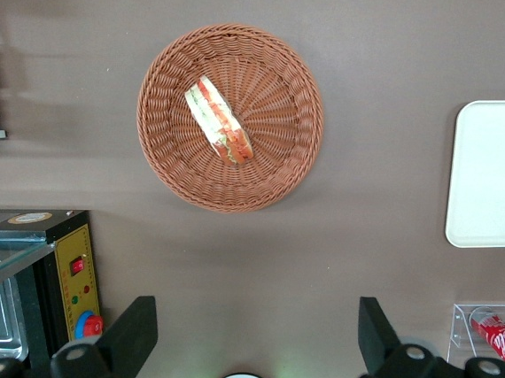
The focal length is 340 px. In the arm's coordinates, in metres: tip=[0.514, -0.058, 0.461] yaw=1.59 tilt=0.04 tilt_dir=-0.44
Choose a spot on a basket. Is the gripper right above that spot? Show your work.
Basket: at (283, 165)
Going straight down, the gripper lands at: (281, 172)
Offset right in the picture ≈ 0.004 m
Offset up in the picture ≈ 0.010 m
Picture right, in the arm's axes = (cos(yaw), sin(yaw)) = (cos(1.59), sin(1.59)) = (-0.019, 1.000)
Picture up, in the arm's axes = (-sin(yaw), cos(yaw)) = (-1.000, -0.019)
Move = offset right × picture right + offset up × picture up = 0.004 × (-0.019, 1.000) + 0.010 × (-1.000, -0.019) = (-0.010, 0.004) m
Target = tip + move = (0.514, -0.058) + (-0.010, 0.004) = (0.504, -0.054) m
Distance to move = √((-0.010)² + 0.004²) = 0.011 m
Lined up (within 0.02 m)? 0.011 < 0.02, so yes
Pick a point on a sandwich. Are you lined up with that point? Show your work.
Sandwich: at (218, 119)
Going straight down, the gripper lands at: (281, 172)
Offset right in the picture ≈ -0.086 m
Offset up in the picture ≈ 0.090 m
Picture right, in the arm's axes = (cos(yaw), sin(yaw)) = (cos(1.59), sin(1.59)) = (-0.019, 1.000)
Picture up, in the arm's axes = (-sin(yaw), cos(yaw)) = (-1.000, -0.019)
Move = offset right × picture right + offset up × picture up = -0.086 × (-0.019, 1.000) + 0.090 × (-1.000, -0.019) = (-0.088, -0.088) m
Target = tip + move = (0.514, -0.058) + (-0.088, -0.088) = (0.426, -0.146) m
Distance to move = √((-0.088)² + (-0.088)²) = 0.124 m
Lined up (within 0.02 m)? 0.124 ≥ 0.02, so no
